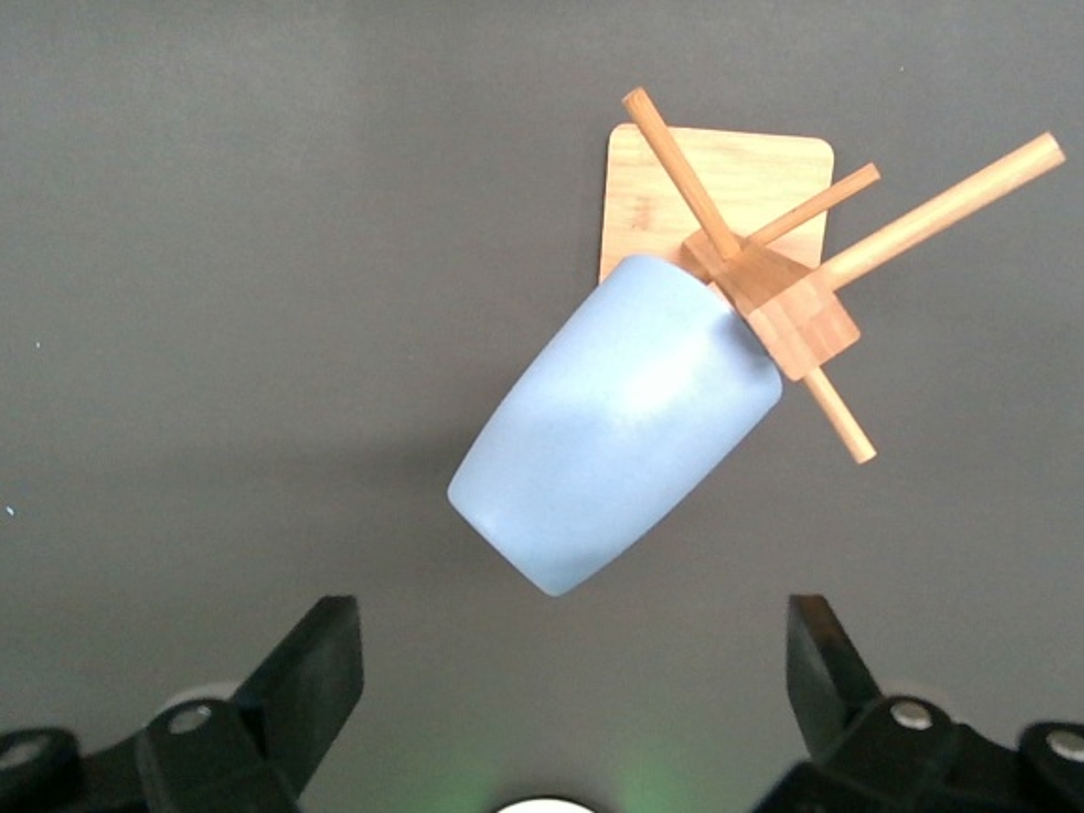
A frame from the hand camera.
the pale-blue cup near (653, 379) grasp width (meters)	0.069
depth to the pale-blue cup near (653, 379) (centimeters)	23.5
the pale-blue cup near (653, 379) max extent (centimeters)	10.8
